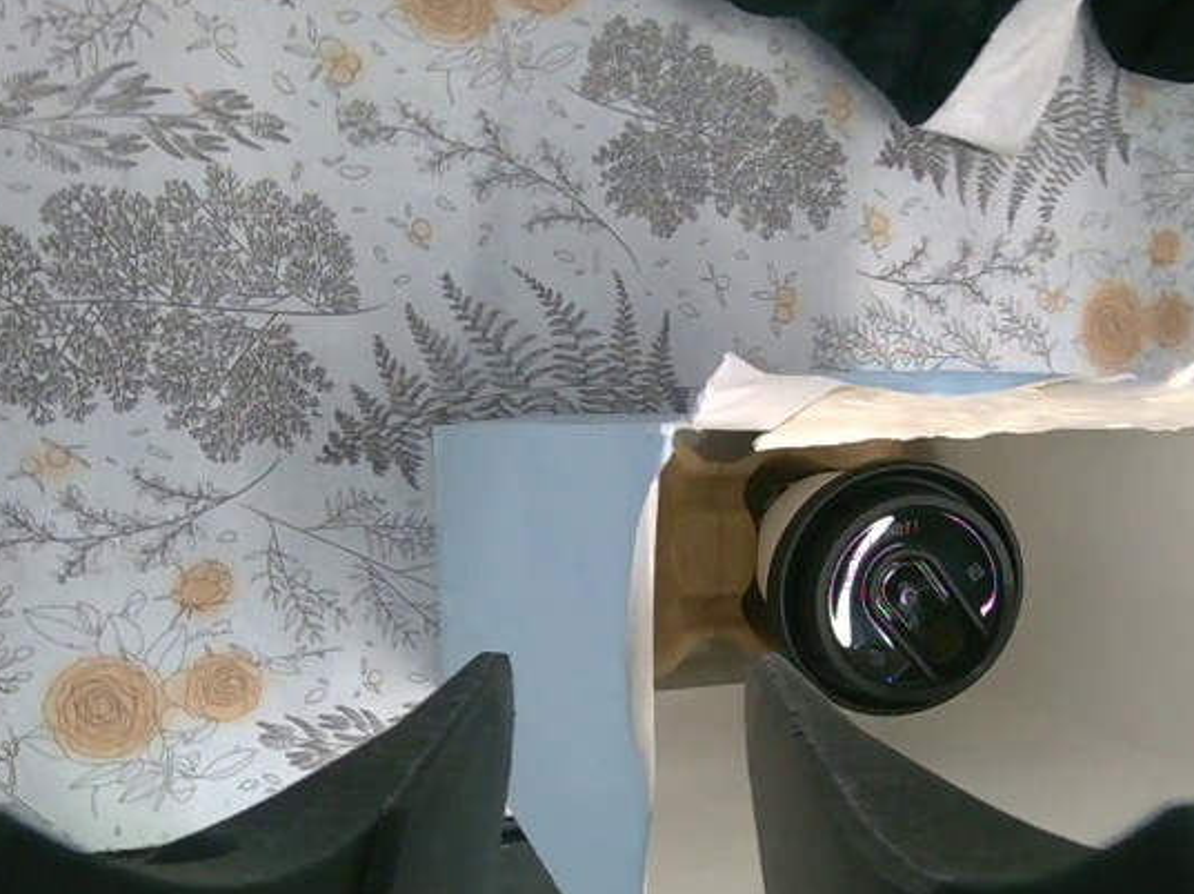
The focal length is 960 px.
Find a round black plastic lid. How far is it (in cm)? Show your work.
Pixel: (894, 577)
Edges: (811, 498), (984, 671)
Size in pixels = √((984 − 811)² + (671 − 498)²) = 245 px
Real size ≈ 8.2 cm
Depth = focal length × real size / size in pixels = 960 × 8.2 / 245 = 32.1 cm
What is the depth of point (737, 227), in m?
0.426
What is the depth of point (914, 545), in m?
0.318
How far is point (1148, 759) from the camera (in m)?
0.304
